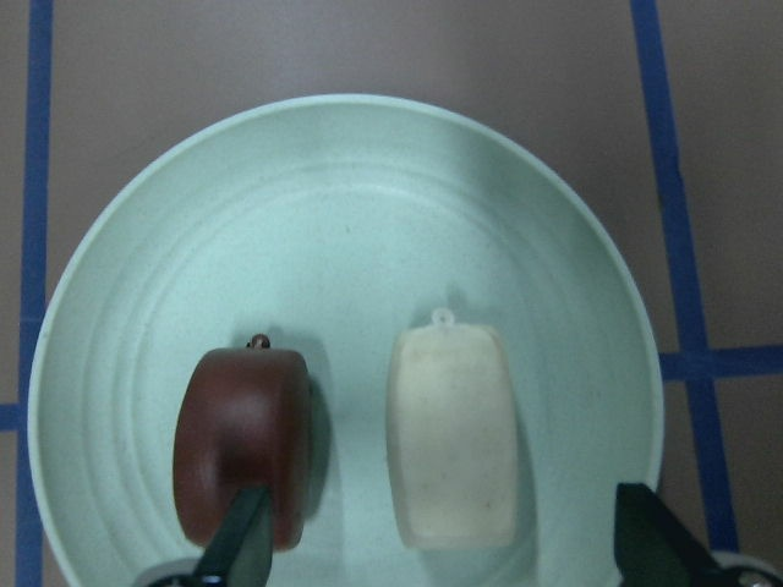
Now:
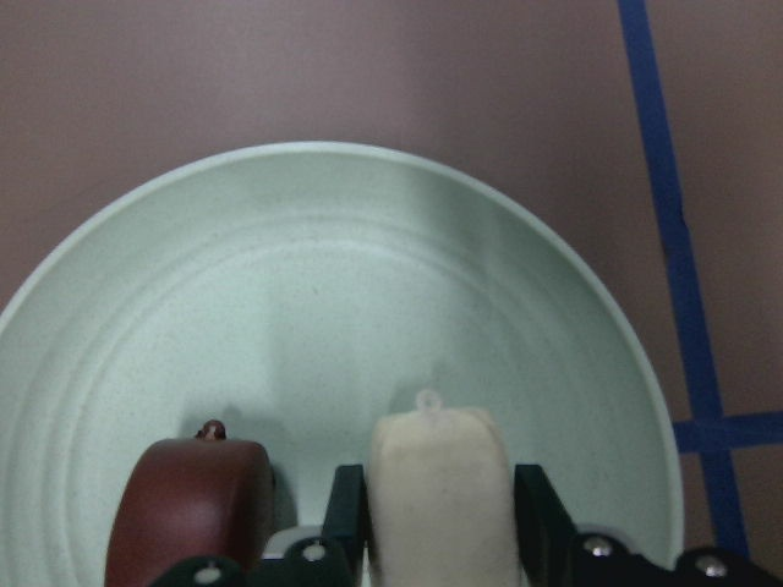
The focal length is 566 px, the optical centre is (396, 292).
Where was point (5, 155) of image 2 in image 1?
[78, 107]
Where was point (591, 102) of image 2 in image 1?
[600, 65]
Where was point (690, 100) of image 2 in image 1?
[691, 65]
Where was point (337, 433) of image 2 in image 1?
[364, 353]
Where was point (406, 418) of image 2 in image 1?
[426, 330]
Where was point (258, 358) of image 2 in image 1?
[297, 287]
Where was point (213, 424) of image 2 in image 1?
[260, 338]
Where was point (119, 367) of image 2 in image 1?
[177, 291]
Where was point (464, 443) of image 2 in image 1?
[474, 351]
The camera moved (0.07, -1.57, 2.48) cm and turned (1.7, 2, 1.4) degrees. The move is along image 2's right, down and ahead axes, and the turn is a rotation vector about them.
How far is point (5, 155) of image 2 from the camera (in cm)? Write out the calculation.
Same point in image 1: (78, 107)
Lens distortion: small
Without the rotation = (78, 107) rotated by (-1.7, -2, -1.4) degrees = (50, 130)
Parallax in x = 50 - 5 = 45 px
Pixels from centre = 50 - 396 = -346 px
Depth = (focal length * move right - pixels from centre * move ahead) / parallax = (566 * 0.07 - (-346) * 2.48) / 45 = (39.62 - (-858.08)) / 45 = 897.7 / 45 = 19.9 cm
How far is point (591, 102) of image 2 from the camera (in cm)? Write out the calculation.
Same point in image 1: (600, 65)
Lens distortion: small
Without the rotation = (600, 65) rotated by (-1.7, -2, -1.4) degrees = (571, 82)
Parallax in x = 571 - 591 = -20 px
Pixels from centre = 571 - 396 = 175 px
Depth = (focal length * move right - pixels from centre * move ahead) / parallax = (566 * 0.07 - 175 * 2.48) / (-20) = (39.62 - 434) / (-20) = -394.38 / (-20) = 19.7 cm
